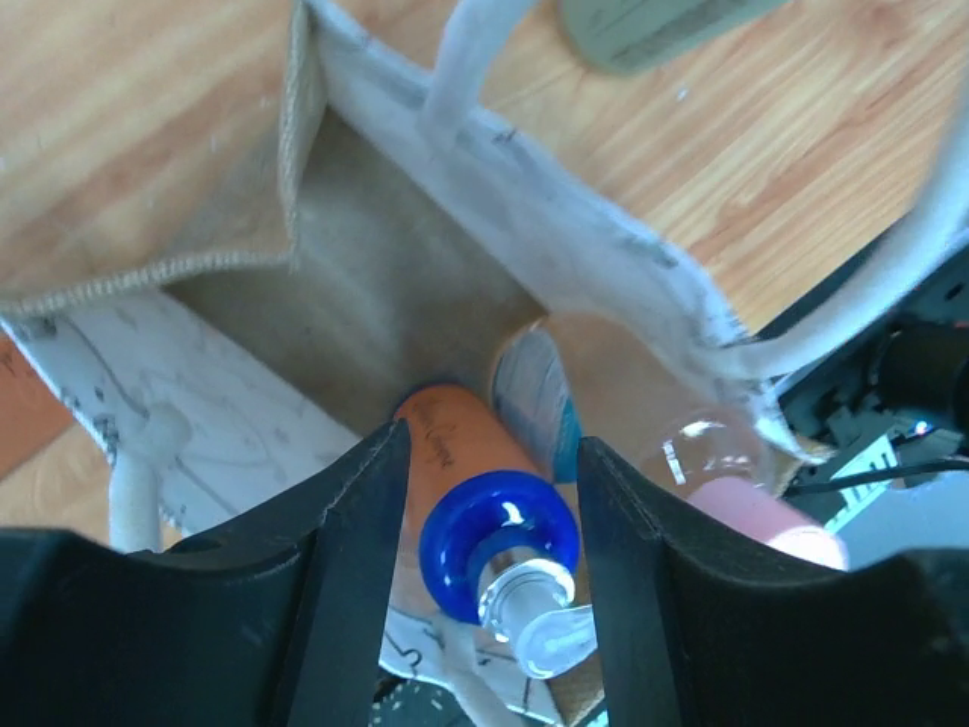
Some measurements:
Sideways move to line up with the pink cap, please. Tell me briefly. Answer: Should be 6.4 cm right.
